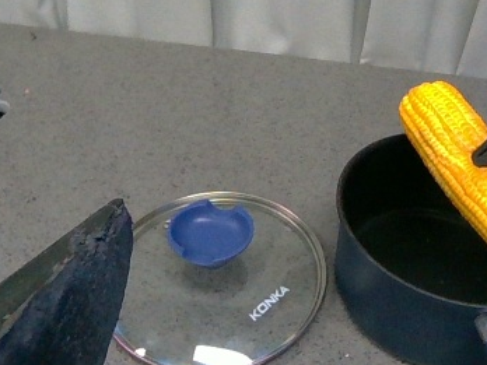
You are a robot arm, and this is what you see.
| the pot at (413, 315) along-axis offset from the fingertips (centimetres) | 16 |
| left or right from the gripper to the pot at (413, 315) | right |
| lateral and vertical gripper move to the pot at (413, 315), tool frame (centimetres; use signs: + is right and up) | [5, -21] |
